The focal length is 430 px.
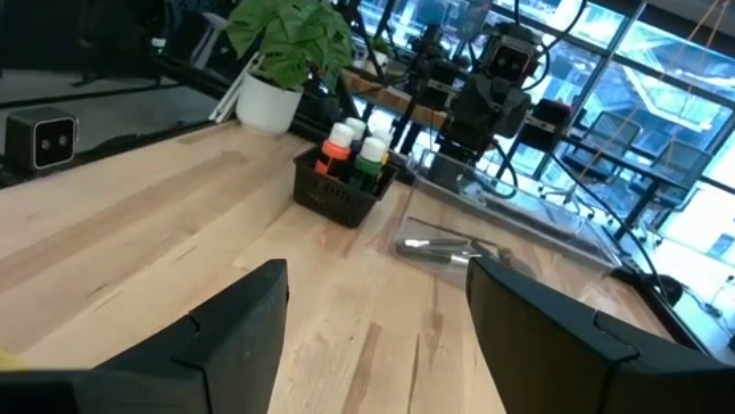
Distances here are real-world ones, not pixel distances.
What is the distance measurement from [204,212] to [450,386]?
276 mm

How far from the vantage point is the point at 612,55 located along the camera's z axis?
133.21 inches

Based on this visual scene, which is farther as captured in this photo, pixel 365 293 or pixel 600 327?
pixel 365 293

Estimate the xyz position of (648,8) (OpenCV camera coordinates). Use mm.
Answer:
(2027, -1436, 3197)

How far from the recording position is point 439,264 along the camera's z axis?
515 millimetres

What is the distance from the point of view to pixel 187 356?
2.33 inches

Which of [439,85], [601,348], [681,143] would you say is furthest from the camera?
[681,143]

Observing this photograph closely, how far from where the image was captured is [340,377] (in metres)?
0.30

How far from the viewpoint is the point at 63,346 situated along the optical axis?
23.9cm

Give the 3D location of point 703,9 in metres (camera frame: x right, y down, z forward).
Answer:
(2.161, -1.268, 2.863)

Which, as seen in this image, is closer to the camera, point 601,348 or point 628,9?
point 601,348

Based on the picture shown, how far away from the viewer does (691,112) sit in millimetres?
3476

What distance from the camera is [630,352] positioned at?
2.46 inches

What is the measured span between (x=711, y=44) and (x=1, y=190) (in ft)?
13.09

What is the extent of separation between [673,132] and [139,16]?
4.07 meters

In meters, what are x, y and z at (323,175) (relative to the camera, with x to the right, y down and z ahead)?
(-0.052, -0.036, 0.493)

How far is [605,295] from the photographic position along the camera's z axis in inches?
25.93

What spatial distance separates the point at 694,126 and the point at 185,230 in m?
4.21

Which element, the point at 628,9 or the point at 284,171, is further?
the point at 628,9

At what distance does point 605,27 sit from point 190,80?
137.14 inches

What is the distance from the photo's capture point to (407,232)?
56.9 centimetres

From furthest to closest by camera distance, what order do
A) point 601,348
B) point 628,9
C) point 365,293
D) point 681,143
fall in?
point 681,143
point 628,9
point 365,293
point 601,348

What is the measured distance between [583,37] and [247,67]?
3456 mm
